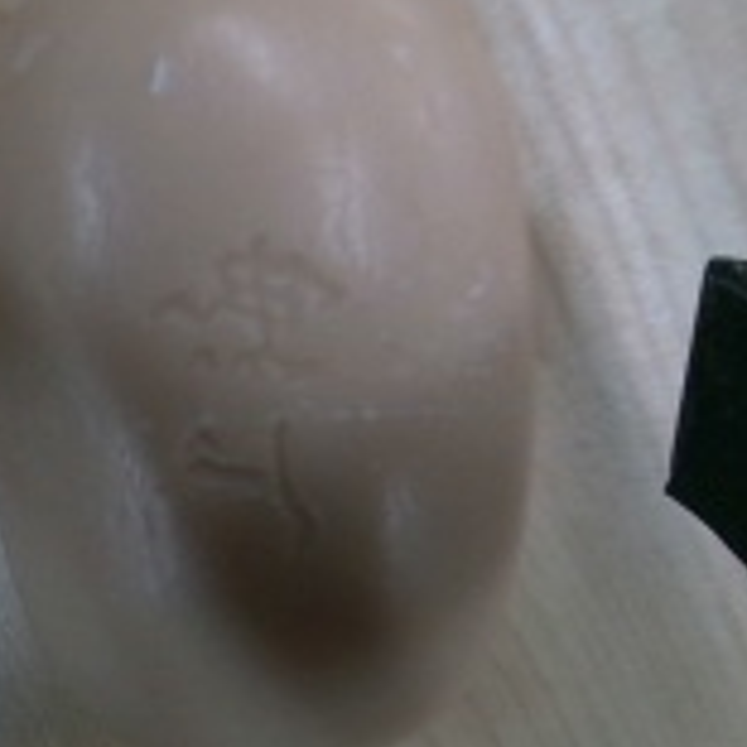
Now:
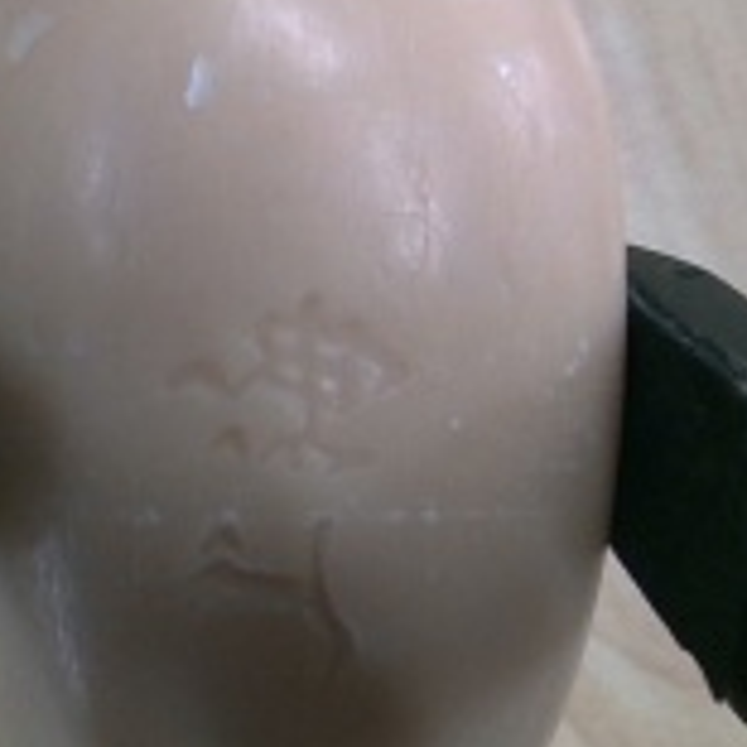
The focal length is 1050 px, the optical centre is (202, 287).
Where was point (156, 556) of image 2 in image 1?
moved
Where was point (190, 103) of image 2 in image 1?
moved
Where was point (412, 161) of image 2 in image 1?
moved
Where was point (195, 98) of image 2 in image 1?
moved
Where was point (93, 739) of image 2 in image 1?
moved
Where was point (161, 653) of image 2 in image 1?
moved
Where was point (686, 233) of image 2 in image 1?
out of view
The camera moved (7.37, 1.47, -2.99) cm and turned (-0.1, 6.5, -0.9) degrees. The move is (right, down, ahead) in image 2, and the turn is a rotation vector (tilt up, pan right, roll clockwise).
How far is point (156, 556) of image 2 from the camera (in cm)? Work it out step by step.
In image 1: it moved, so can't triangulate
Depth: about 8.1 cm
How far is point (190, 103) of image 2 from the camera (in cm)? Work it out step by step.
In image 1: it moved, so can't triangulate
Depth: about 7.6 cm
